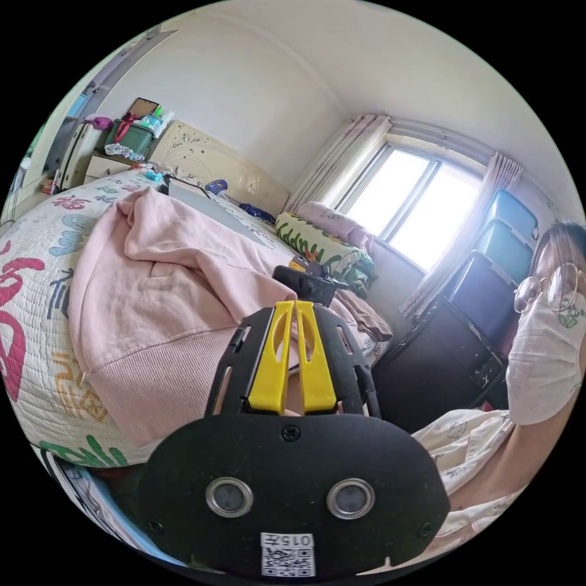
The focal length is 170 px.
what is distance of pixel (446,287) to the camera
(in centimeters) 110.0 centimeters
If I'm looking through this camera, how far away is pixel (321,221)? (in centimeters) 159.0 centimeters
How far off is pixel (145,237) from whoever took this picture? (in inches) 9.3 inches
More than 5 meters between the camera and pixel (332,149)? No
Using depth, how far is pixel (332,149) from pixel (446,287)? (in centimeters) 258.7 centimeters
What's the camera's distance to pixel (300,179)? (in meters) 2.568 meters
